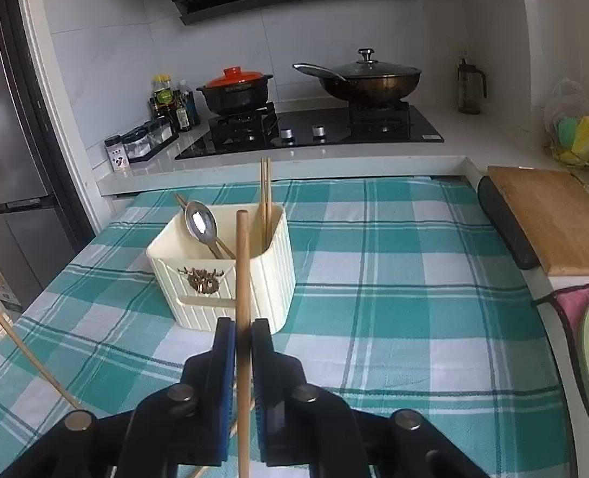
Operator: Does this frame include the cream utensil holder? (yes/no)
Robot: yes
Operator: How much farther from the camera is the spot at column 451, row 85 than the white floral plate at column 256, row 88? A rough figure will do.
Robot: I don't see a white floral plate.
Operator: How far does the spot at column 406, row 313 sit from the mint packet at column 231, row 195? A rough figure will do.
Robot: I can't answer that: there isn't a mint packet in the photo.
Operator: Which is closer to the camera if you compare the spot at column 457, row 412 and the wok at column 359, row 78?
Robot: The spot at column 457, row 412 is in front.
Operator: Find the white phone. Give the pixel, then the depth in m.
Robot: I can't spot any white phone.
